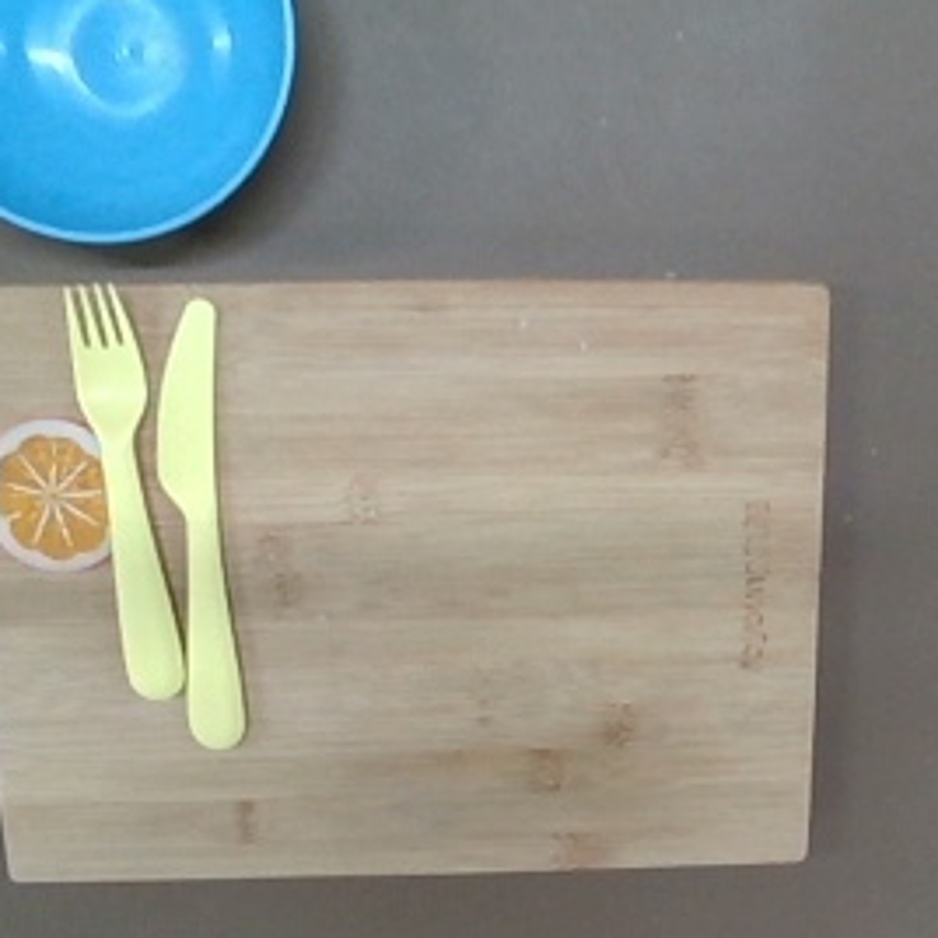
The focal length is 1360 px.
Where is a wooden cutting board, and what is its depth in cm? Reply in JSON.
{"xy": [519, 509], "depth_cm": 52.3}
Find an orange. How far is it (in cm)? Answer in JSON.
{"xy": [43, 509], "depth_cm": 50.7}
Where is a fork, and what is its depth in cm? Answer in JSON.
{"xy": [106, 355], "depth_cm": 49.5}
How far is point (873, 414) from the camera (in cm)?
53.8
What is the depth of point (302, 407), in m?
0.508
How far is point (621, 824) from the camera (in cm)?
55.7
